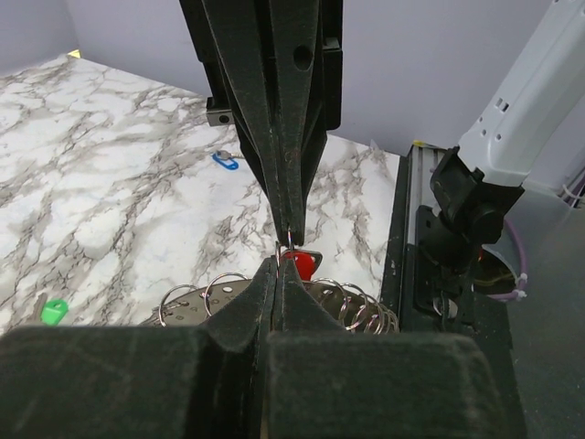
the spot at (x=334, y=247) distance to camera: 18.2 in
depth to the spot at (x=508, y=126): 12.9 in
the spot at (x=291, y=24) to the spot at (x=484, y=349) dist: 15.2 in
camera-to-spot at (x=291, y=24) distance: 5.5 in
